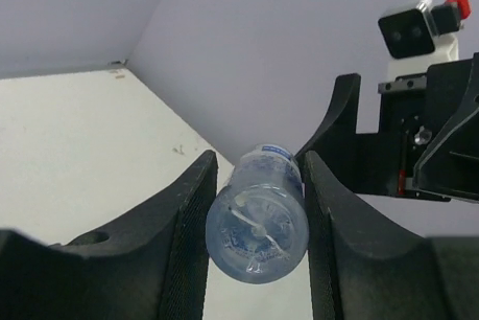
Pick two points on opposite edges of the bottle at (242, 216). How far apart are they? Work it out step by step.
Actual span ≈ 2.8 cm
Edges: (207, 222), (303, 208)
Span in pixels = √((303 − 207)² + (222 − 208)²) = 97 px
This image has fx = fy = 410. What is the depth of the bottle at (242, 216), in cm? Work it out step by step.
Depth = focal length × actual span / span in pixels = 410 × 2.8 / 97 = 11.8 cm
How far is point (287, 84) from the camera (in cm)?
85.9
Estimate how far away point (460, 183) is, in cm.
23.3
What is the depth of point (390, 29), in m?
0.333
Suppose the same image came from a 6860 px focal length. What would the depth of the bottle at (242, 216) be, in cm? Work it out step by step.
Depth = focal length × actual span / span in pixels = 6860 × 2.8 / 97 = 198.0 cm
